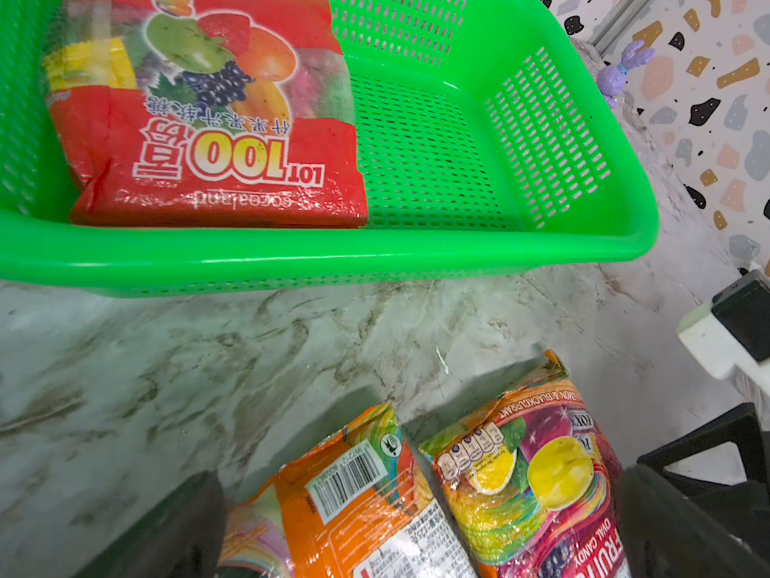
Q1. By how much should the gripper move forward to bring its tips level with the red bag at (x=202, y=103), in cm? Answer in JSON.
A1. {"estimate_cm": 13.7}

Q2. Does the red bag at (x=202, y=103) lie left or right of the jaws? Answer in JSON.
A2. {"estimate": "left"}

